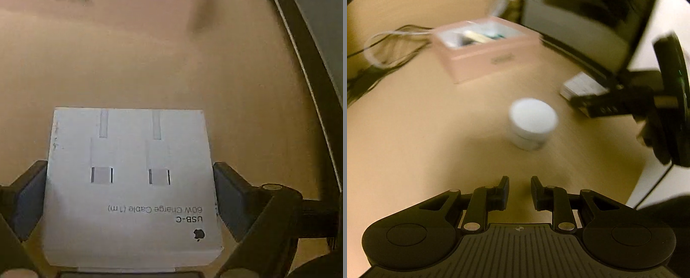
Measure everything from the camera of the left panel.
Operator: What's the front-to-back distance from the point at (327, 107) to the point at (132, 22), relative to the camera?
a. 3.9 centimetres
b. 2.4 centimetres
Robot: a
Operator: What's the z-distance of the point at (91, 146) from the camera?
a. 4.0 centimetres
b. 7.1 centimetres
c. 12.6 centimetres
Robot: c
Operator: the depth at the point at (35, 180)?
a. 47.1 centimetres
b. 22.5 centimetres
c. 5.1 centimetres
d. 10.7 centimetres
Robot: d
Operator: Of the point at (81, 242) and the point at (209, 109), which lies nearer to the camera?
a. the point at (209, 109)
b. the point at (81, 242)
Robot: b
